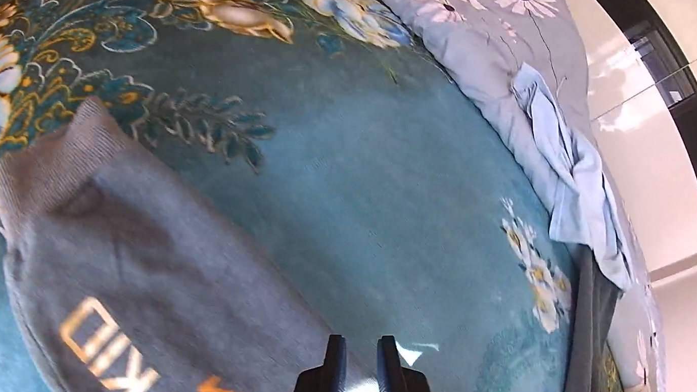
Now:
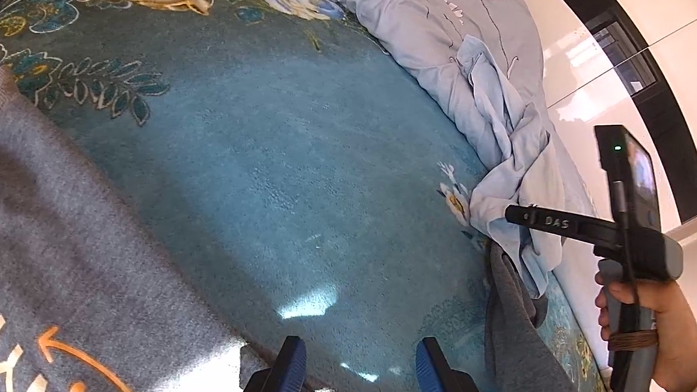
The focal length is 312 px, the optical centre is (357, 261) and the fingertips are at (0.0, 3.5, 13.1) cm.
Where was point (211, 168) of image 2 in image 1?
[327, 219]
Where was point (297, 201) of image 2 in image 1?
[398, 248]
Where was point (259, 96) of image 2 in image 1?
[356, 141]
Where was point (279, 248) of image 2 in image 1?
[386, 291]
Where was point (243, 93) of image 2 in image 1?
[342, 138]
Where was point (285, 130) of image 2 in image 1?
[382, 177]
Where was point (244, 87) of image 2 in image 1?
[342, 131]
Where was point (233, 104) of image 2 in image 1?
[336, 151]
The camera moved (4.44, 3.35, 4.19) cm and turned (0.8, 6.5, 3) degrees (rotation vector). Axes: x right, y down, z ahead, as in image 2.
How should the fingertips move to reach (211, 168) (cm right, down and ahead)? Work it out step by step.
Same point in image 1: (327, 219)
Lens distortion: too large to triangulate
Depth by eye: about 17.3 cm
Right of the camera: about -9.1 cm
Down from the camera: about -5.9 cm
From the fingertips = (right, down, depth) - fingertips = (-9.1, -5.9, 17.3) - (0.0, 3.5, 13.1) = (-9.1, -9.4, 4.2) cm
If I closed now, would that point be between the fingertips? no
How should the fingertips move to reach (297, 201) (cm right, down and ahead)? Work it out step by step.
Same point in image 1: (398, 248)
Lens distortion: small
With the camera's turn undone = (398, 248) rotated by (-0.8, -6.5, -3) degrees = (362, 251)
Parallax in x = 362 - 297 = 65 px
Pixels from centre = 362 - 357 = 5 px
Depth = (focal length * move right - pixels from centre * move ahead) / parallax = (312 * 4.44 - 5 * 4.19) / 65 = (1385.28 - 20.95) / 65 = 1364.33 / 65 = 21.0 cm
Right of the camera = (x - centre x) * depth / focal length = (297 - 357) * 21.0 / 312 = -4.0 cm
Down from the camera = (y - centre y) * depth / focal length = (201 - 261) * 21.0 / 312 = -4.0 cm
From the fingertips = (right, down, depth) - fingertips = (-4.0, -4.0, 21.0) - (0.0, 3.5, 13.1) = (-4.0, -7.5, 7.9) cm
If I closed now, would that point be between the fingertips? no
